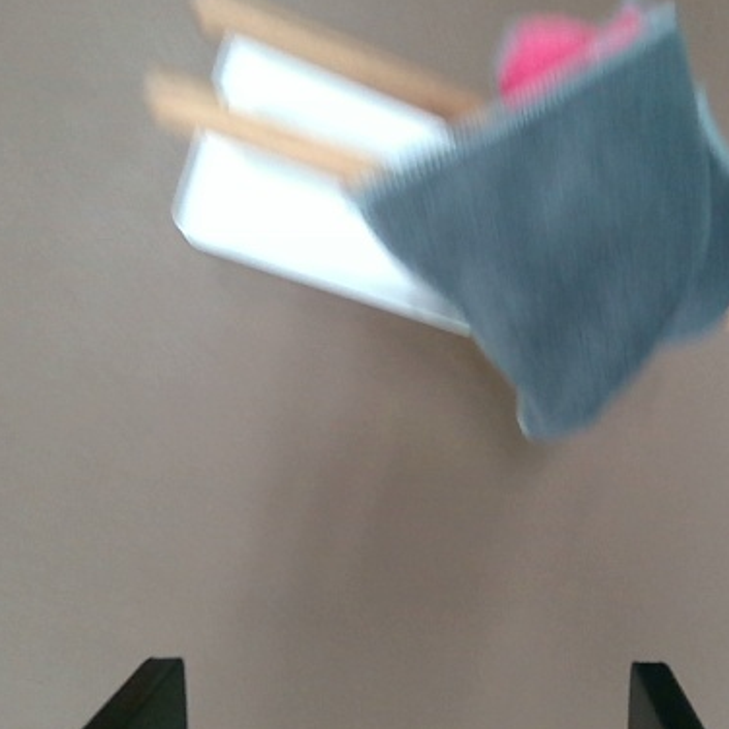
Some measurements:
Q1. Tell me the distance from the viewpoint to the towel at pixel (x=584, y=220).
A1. Approximately 25.5 cm.

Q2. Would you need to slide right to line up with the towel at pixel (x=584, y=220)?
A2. Yes.

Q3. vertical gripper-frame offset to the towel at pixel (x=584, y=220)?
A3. Looks like 11.2 cm up.

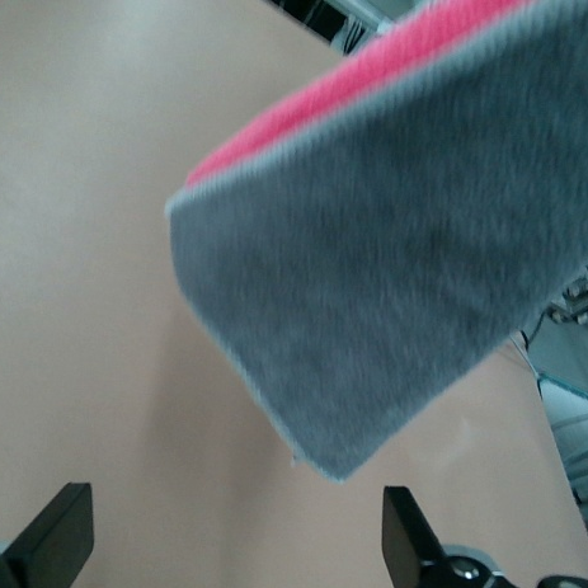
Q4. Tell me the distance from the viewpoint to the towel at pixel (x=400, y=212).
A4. Approximately 22.7 cm.

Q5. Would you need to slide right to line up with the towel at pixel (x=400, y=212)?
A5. Yes.

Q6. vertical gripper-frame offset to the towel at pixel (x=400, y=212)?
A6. Looks like 10.1 cm up.

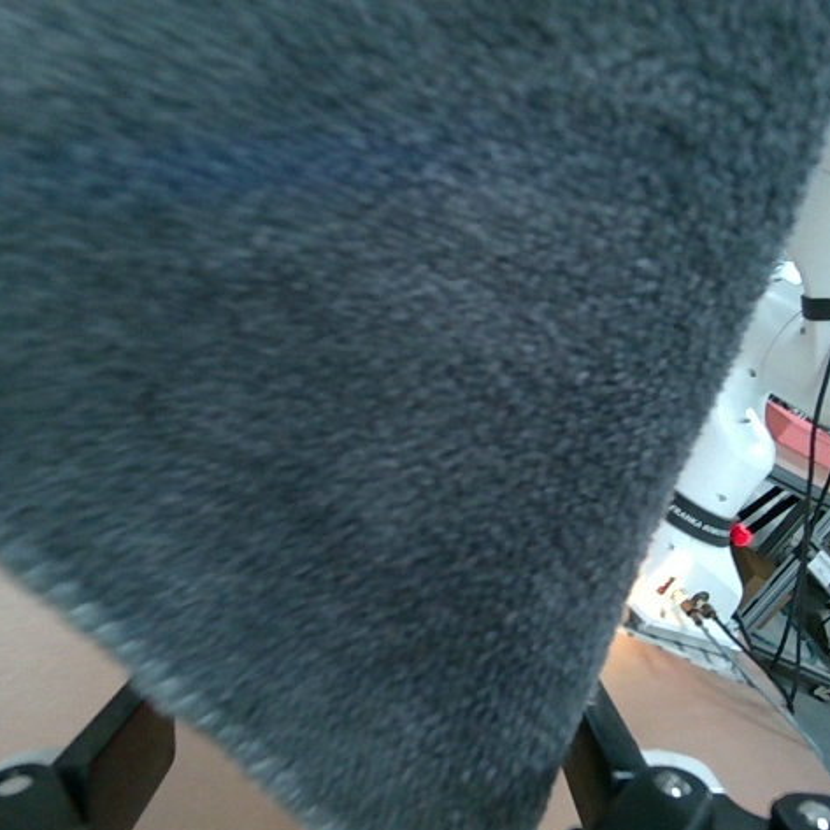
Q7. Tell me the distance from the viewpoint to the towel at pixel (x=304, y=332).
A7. Approximately 9.5 cm.

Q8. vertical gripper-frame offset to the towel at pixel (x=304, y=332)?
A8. Looks like 8.1 cm up.

